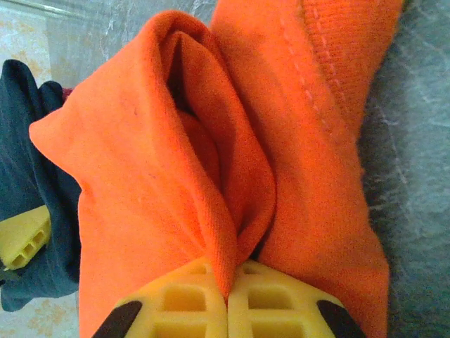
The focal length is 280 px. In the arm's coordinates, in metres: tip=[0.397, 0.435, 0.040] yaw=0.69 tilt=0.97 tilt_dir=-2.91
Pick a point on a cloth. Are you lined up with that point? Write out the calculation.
Cloth: at (216, 151)
Where the gripper would land if lowered straight down: (262, 258)
Gap right in the image ≈ 0.005 m (measured parallel to the ground, though from here the point appears left of the landing spot)
Gap up in the image ≈ 0.040 m
Image right, in the arm's axes = (cos(yaw), sin(yaw)) = (cos(0.69), sin(0.69)) = (0.771, 0.637)
Image up, in the arm's axes = (-sin(yaw), cos(yaw)) = (-0.637, 0.771)
Move = gap right * image right + gap up * image up = 0.005 * (0.771, 0.637) + 0.040 * (-0.637, 0.771) = (-0.022, 0.034) m
Goal = tip + move = (0.397, 0.435) + (-0.022, 0.034) = (0.375, 0.469) m
Length of the move = sqrt((-0.022)^2 + 0.034^2) = 0.040 m
Lined up (within 0.02 m)? 0.040 >= 0.02, so no
